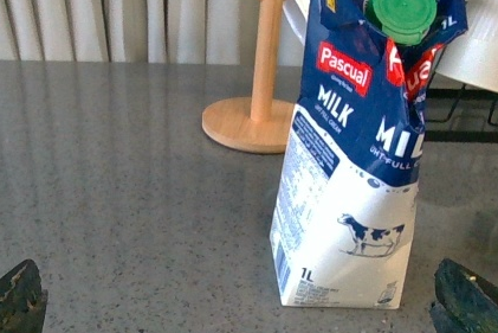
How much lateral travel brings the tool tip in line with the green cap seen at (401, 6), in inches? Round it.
Maybe 4 inches right.
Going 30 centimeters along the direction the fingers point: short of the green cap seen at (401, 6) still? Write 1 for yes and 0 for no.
0
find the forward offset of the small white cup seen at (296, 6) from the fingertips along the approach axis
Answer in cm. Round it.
Estimated 39 centimeters.
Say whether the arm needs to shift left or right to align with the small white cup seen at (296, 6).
For the small white cup seen at (296, 6), it's right.
